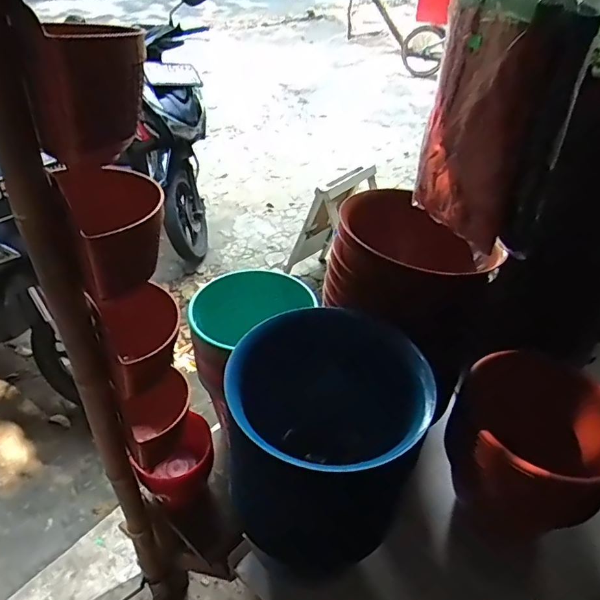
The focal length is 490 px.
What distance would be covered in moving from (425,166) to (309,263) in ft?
5.911

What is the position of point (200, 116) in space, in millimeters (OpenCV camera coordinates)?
(-461, -850, 2319)

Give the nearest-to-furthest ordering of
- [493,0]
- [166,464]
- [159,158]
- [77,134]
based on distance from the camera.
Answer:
[77,134]
[493,0]
[166,464]
[159,158]

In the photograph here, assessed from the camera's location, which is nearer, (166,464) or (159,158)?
(166,464)

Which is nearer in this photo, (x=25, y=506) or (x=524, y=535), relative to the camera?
(x=524, y=535)

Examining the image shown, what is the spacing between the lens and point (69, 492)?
4.978ft

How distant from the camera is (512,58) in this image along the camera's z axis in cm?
52.1

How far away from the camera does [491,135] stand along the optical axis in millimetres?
564

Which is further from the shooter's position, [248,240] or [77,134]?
[248,240]

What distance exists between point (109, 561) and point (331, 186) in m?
1.492

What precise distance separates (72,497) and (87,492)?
4.5 centimetres

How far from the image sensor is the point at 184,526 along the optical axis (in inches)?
39.86

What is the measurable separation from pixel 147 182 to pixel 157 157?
70.97 inches

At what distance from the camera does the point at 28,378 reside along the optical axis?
191.5cm

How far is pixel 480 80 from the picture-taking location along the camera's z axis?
0.572 m

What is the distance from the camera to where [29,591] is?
1.279 metres

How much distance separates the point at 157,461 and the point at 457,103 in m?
0.897

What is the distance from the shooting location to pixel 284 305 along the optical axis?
1027 mm

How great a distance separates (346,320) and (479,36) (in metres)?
0.462

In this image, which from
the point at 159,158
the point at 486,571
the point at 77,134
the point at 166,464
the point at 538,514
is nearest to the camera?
the point at 77,134

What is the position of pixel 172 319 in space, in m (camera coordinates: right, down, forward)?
(-0.196, 0.030, 0.754)

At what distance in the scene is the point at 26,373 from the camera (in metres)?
1.922

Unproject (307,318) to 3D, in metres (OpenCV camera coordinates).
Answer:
(0.013, 0.036, 0.909)
